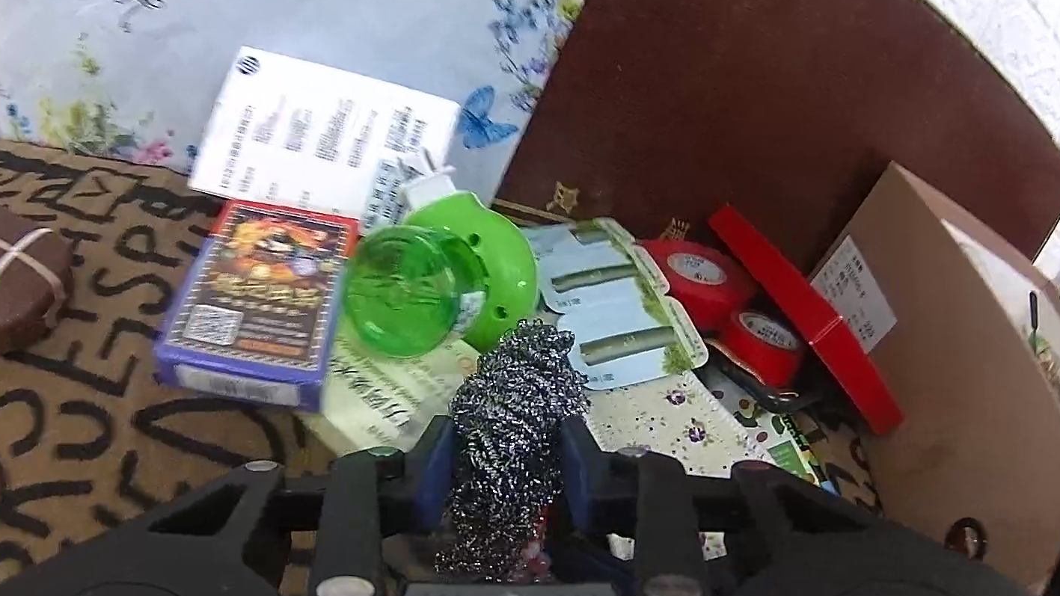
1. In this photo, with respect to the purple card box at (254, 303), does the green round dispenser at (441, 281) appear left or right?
Right.
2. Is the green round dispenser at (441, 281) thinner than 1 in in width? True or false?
False.
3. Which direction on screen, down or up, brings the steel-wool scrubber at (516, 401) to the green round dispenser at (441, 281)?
Up.
